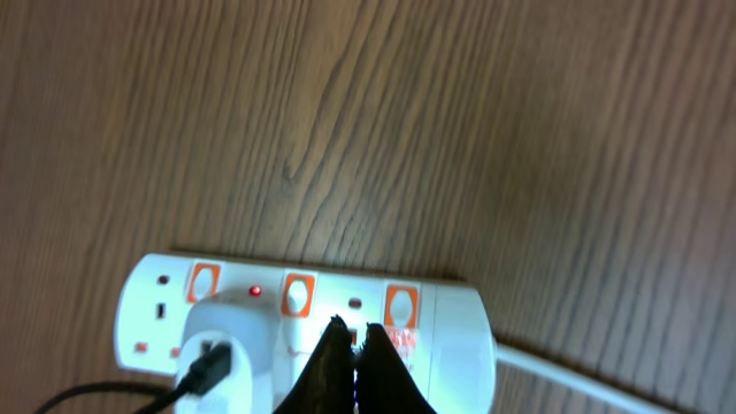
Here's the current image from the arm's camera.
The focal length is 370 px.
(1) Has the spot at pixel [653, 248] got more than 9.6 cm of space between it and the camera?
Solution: yep
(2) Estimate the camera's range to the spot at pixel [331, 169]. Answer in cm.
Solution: 21.9 cm
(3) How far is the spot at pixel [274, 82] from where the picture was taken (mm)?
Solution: 226 mm
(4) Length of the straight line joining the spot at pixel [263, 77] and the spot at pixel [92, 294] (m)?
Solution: 0.182 m
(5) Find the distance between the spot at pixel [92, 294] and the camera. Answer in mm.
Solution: 244 mm
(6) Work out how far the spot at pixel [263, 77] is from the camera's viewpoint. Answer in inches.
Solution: 9.0 in
